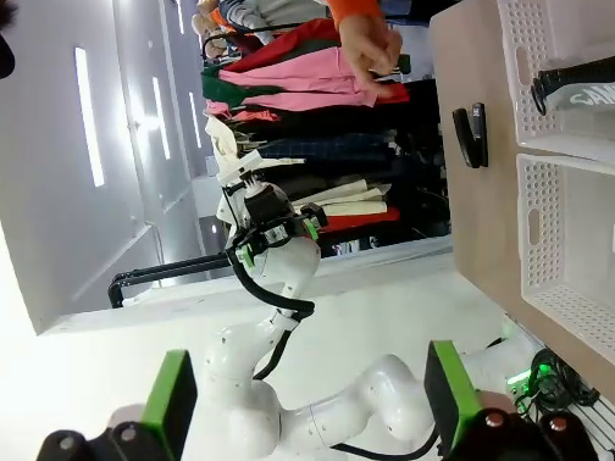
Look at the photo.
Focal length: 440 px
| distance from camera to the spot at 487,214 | 32.1 inches. |
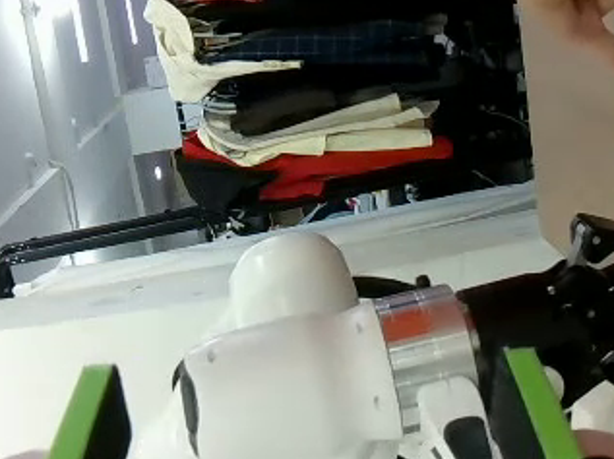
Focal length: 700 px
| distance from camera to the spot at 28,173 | 144.3 inches. |
